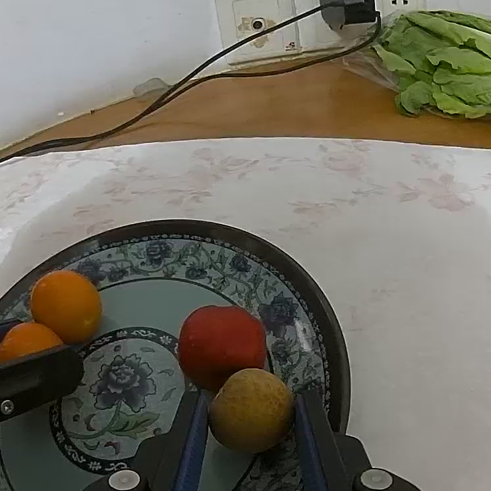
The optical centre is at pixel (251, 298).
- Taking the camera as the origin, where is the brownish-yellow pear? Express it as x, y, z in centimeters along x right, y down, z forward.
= (-0.1, 3.2, 11.5)
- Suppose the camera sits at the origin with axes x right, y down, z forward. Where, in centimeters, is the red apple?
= (-1.0, 1.6, 13.3)
